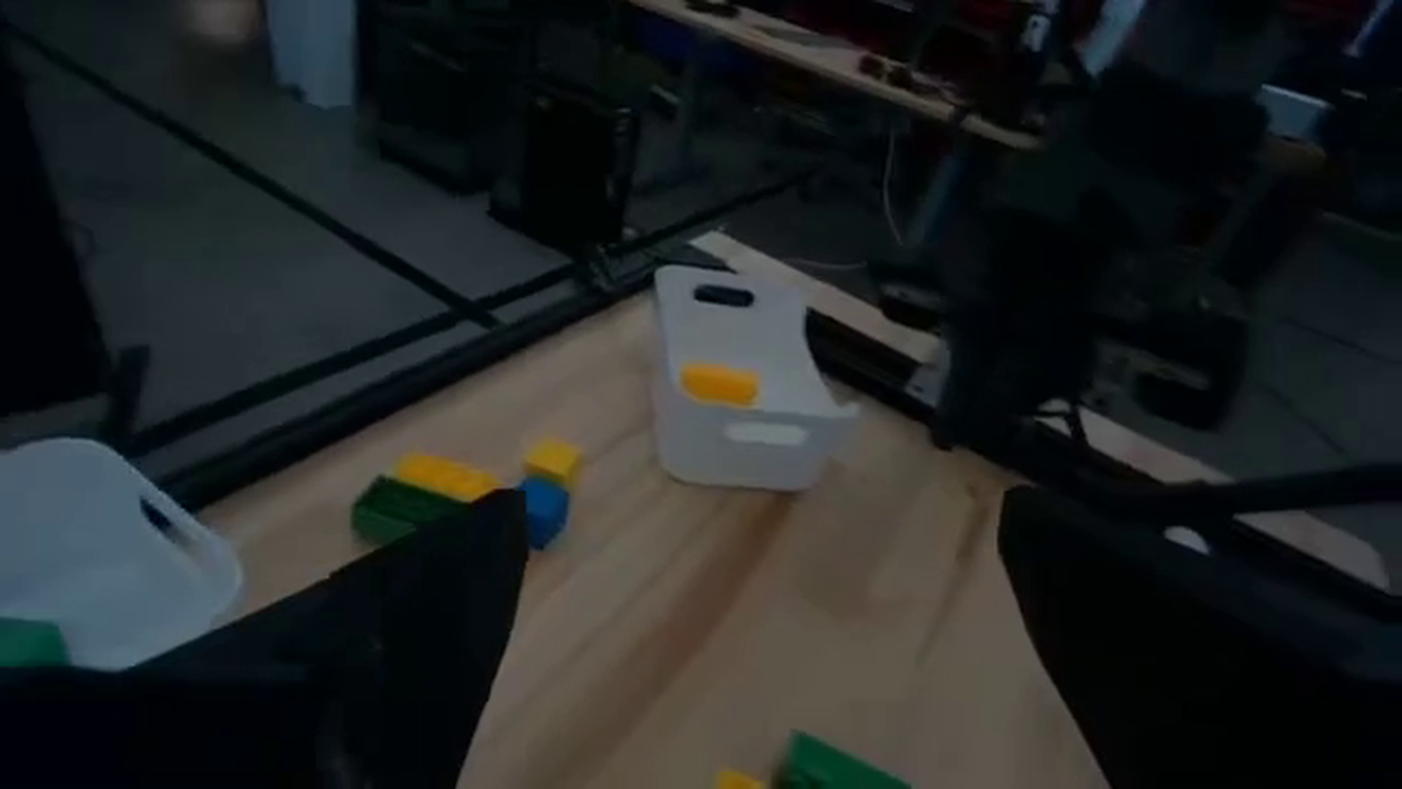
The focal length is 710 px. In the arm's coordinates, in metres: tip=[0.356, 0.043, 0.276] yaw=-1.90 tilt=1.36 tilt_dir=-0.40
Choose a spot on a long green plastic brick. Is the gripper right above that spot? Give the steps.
Long green plastic brick: at (397, 505)
Spot straight below the gripper: below the picture
Offset right in the picture ≈ -0.128 m
Offset up in the picture ≈ 0.235 m
Picture right, in the arm's axes = (cos(yaw), sin(yaw)) = (cos(-1.90), sin(-1.90)) = (-0.323, -0.946)
Picture up, in the arm's axes = (-sin(yaw), cos(yaw)) = (0.946, -0.323)
Move = offset right × picture right + offset up × picture up = -0.128 × (-0.323, -0.946) + 0.235 × (0.946, -0.323) = (0.264, 0.045) m
New position = tip + move = (0.356, 0.043) + (0.264, 0.045) = (0.620, 0.088) m
Distance to move = √(0.264² + 0.045²) = 0.268 m
Lined up (within 0.02 m)? 0.268 ≥ 0.02, so no
